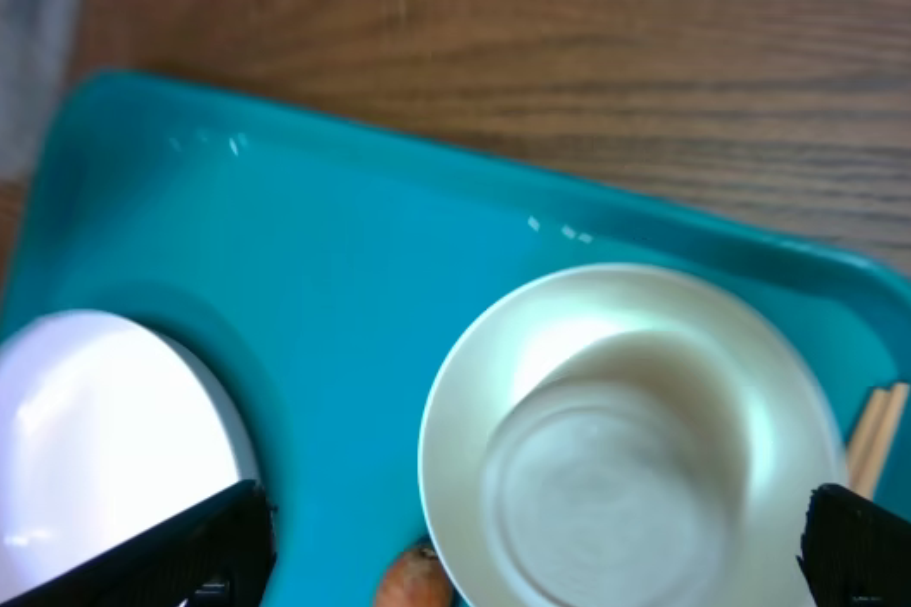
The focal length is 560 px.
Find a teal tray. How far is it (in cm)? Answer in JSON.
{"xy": [294, 235], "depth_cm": 25.1}
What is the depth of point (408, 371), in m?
0.231
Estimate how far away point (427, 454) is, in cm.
17.3
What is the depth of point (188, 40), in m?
0.277
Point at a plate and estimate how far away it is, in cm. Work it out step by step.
Pixel: (632, 326)
Opposite edges: (420, 442), (837, 442)
Apparent span = 837 - 420 = 417 px
Real span ≈ 11.7 cm
Depth = focal length * real span / apparent span = 560 * 11.7 / 417 = 15.7 cm
